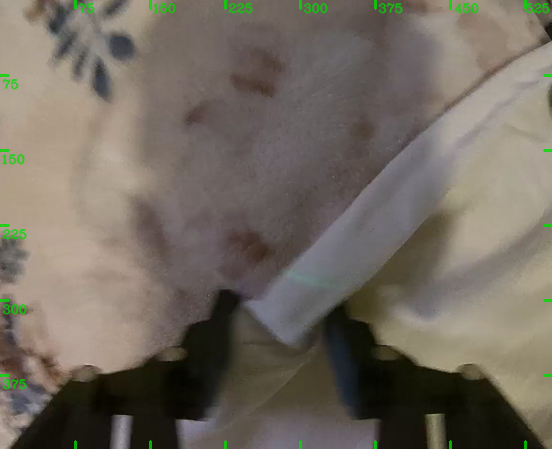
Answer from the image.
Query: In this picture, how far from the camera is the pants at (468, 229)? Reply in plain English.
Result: From the lens, the pants at (468, 229) are about 0.099m away.
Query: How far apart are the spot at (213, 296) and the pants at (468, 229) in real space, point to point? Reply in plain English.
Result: Between the spot at (213, 296) and the pants at (468, 229), the distance is 0.103m.
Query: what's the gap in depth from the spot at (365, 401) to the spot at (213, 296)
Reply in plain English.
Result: The depth gap between the spot at (365, 401) and the farther spot at (213, 296) is 0.047m.
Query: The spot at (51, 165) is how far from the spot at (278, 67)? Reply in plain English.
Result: Between the spot at (278, 67) and the spot at (51, 165), the distance is 0.120m.
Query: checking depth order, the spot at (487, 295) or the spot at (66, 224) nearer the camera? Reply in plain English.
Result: Of the spot at (487, 295) and the spot at (66, 224), nearest the camera position is the spot at (487, 295).
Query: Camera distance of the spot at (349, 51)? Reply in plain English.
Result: From the viewpoint of this photo, the spot at (349, 51) is 0.097m away.
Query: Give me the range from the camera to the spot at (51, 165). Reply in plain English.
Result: From where the picture was taken, the spot at (51, 165) is about 0.117m away.
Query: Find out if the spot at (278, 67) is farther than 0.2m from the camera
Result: nope
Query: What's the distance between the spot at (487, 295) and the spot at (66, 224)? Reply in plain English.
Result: distance from the spot at (487, 295) to the spot at (66, 224) is roughly 0.194m
